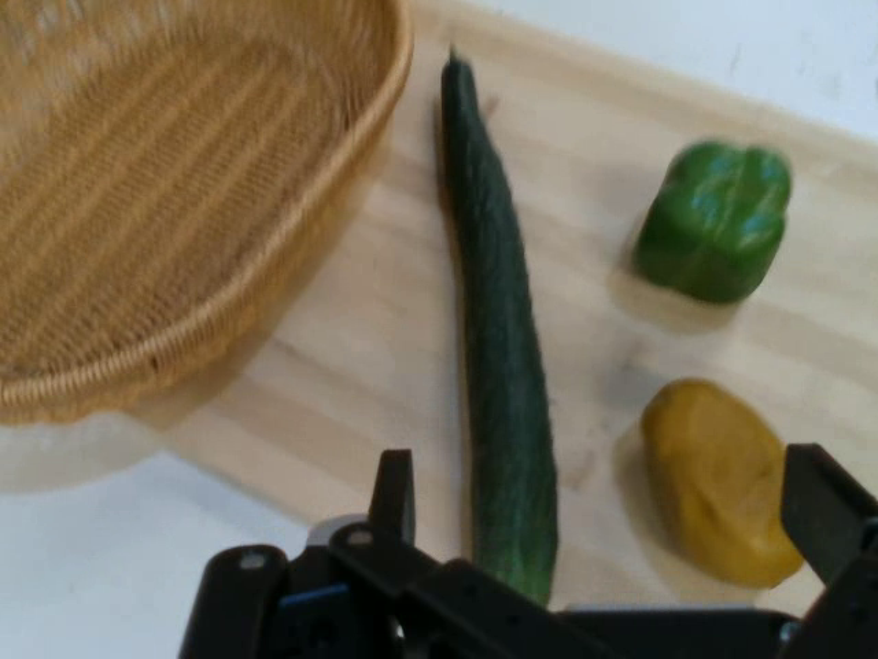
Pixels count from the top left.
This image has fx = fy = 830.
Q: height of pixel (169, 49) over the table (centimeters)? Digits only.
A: 1.6
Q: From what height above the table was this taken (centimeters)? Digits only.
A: 38.0
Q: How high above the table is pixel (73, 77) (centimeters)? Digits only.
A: 1.9
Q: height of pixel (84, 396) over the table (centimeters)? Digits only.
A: 6.2
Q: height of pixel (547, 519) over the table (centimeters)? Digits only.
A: 3.8
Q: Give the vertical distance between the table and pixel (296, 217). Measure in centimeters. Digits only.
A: 8.3
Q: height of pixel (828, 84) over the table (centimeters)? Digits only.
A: 0.0
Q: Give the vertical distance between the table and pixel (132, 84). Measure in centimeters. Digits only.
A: 1.5
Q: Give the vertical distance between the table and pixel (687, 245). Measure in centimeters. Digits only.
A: 6.8
